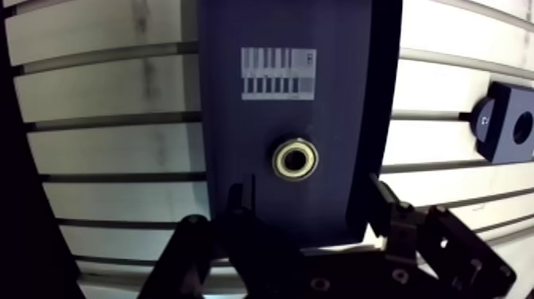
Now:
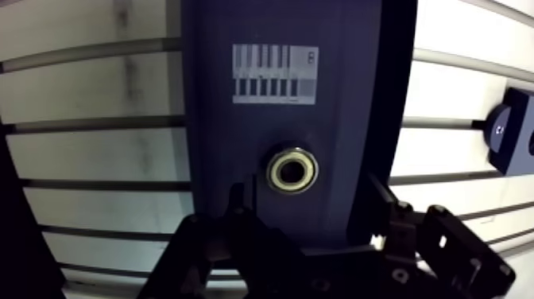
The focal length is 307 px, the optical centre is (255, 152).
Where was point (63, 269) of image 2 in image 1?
[78, 262]
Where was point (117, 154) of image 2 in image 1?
[134, 148]
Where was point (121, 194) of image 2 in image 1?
[137, 186]
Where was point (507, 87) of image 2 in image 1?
[491, 81]
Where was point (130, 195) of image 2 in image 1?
[146, 186]
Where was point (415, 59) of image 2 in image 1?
[401, 57]
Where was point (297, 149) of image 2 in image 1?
[299, 139]
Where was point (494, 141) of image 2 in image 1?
[480, 131]
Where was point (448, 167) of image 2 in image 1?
[437, 156]
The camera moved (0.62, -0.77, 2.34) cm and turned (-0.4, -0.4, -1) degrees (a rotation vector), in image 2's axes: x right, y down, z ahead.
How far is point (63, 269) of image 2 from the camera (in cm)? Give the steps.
In image 1: (78, 262)
Lens distortion: too large to triangulate
Depth by eye ≈ 25.6 cm
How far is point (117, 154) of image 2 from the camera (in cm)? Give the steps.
In image 1: (134, 148)
Lens distortion: too large to triangulate
Depth by eye ≈ 20.1 cm
